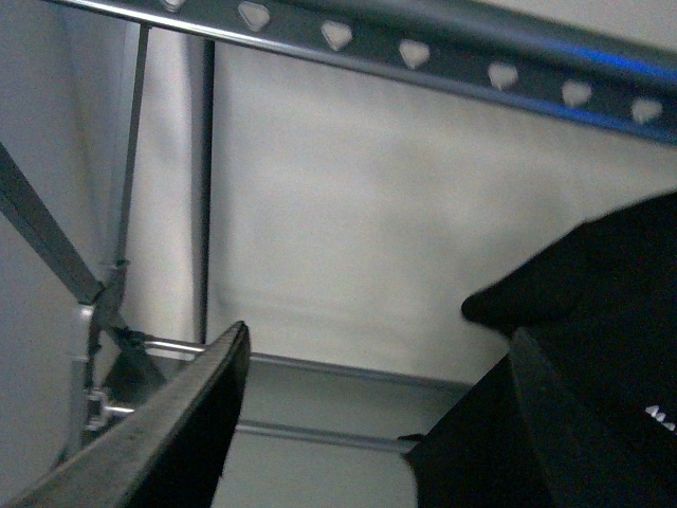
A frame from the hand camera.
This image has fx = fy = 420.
closest to lens, the rail at pixel <423, 48> or the spot at pixel <525, 341> - The spot at pixel <525, 341>
the spot at pixel <131, 341> camera distance - 36.3 inches
the spot at pixel <191, 365> observed depth - 3.2 inches
camera depth of the spot at pixel <138, 59> - 28.1 inches
